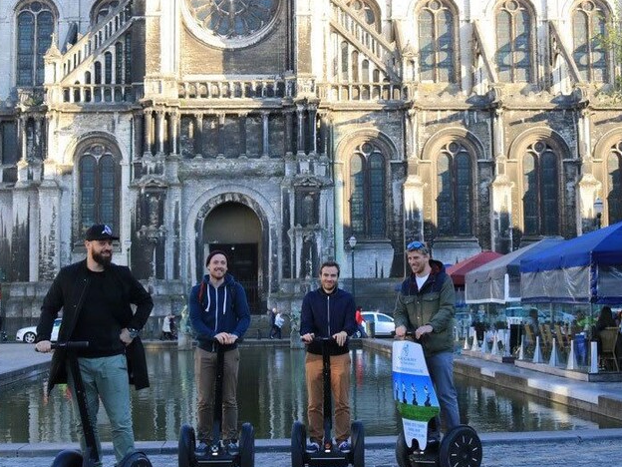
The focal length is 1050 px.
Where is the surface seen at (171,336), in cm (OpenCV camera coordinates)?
(-554, 411, 4170)

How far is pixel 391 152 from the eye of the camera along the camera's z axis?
1807 inches

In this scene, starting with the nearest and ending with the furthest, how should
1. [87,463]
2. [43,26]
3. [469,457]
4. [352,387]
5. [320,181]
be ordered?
1. [87,463]
2. [469,457]
3. [352,387]
4. [320,181]
5. [43,26]

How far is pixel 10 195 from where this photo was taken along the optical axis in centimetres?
4636

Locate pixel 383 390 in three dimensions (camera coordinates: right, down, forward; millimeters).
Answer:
(1364, 2966, 19906)

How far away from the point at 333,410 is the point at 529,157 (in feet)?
128

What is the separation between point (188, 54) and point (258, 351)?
16.1 meters

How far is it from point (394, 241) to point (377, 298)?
261cm

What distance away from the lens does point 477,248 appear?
1823 inches

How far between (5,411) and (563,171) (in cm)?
3472

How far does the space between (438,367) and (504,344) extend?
57.8 ft

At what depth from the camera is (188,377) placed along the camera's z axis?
78.3 ft

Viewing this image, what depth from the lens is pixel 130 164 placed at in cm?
4550

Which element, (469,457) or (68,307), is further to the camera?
(469,457)

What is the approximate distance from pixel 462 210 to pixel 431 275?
37462mm

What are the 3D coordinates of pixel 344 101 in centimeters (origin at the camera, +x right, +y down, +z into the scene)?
(145, -576, 4567)

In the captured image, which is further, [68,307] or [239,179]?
[239,179]

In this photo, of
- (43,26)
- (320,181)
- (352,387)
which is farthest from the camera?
(43,26)

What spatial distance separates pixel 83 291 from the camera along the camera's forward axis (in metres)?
8.00

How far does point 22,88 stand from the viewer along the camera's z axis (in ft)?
160

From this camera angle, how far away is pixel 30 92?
4657cm

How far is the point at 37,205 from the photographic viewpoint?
45.3m

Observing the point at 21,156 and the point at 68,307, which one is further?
the point at 21,156
